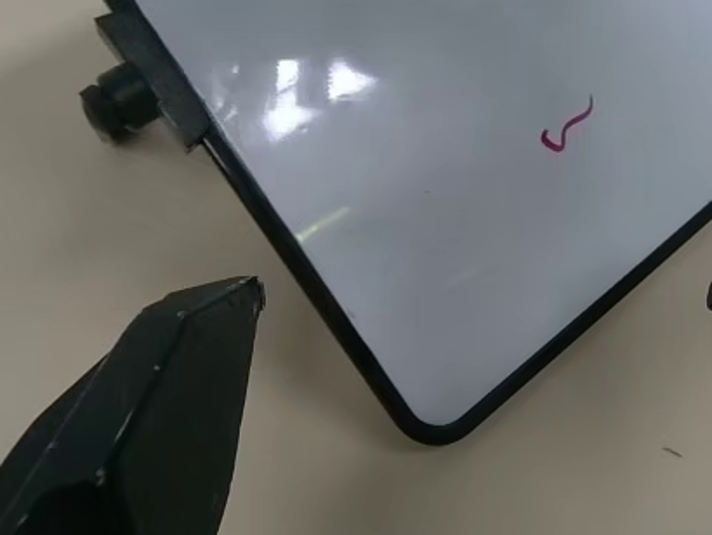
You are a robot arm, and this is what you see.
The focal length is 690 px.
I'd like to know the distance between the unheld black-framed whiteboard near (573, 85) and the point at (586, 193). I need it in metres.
0.030 m

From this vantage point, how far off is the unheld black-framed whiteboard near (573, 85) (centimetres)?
18.4 cm

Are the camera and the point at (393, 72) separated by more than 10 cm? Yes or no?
yes

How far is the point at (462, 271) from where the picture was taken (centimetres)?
17.4 cm

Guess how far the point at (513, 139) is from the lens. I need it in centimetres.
17.9 cm

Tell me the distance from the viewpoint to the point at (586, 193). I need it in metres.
0.184 m

